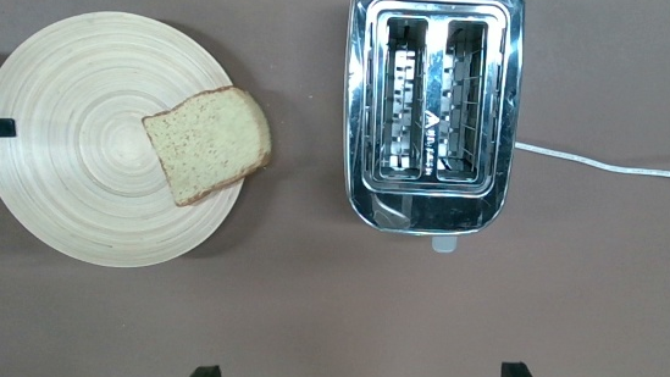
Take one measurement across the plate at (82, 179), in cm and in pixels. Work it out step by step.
Real span ≈ 31.0 cm
Edge pixels: (120, 12), (120, 266)
Apparent span = 266 - 12 = 254 px
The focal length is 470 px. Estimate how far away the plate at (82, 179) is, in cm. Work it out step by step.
Depth = focal length × real span / apparent span = 470 × 31.0 / 254 = 57.4 cm
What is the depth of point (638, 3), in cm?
56.6
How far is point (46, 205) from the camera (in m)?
0.596
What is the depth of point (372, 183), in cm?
43.4
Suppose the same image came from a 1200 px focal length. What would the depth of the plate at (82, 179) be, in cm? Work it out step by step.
Depth = focal length × real span / apparent span = 1200 × 31.0 / 254 = 146.5 cm
